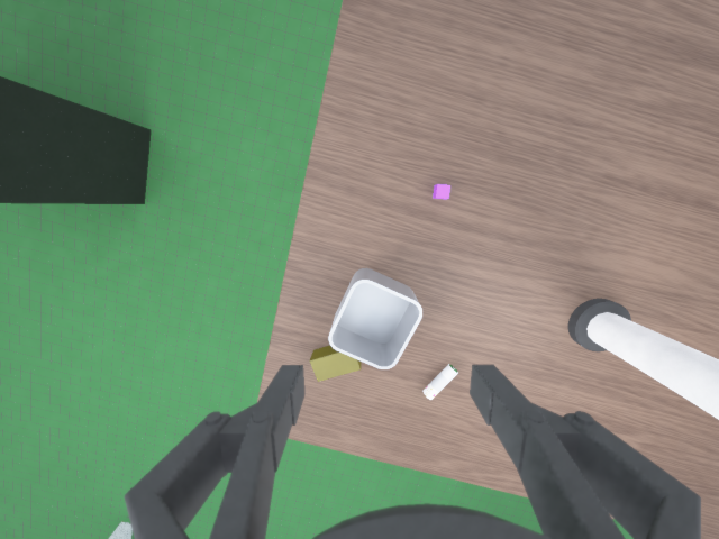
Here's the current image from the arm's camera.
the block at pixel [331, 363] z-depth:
46.4 centimetres
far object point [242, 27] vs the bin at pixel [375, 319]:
point [242, 27]
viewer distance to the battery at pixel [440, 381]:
48.8 centimetres
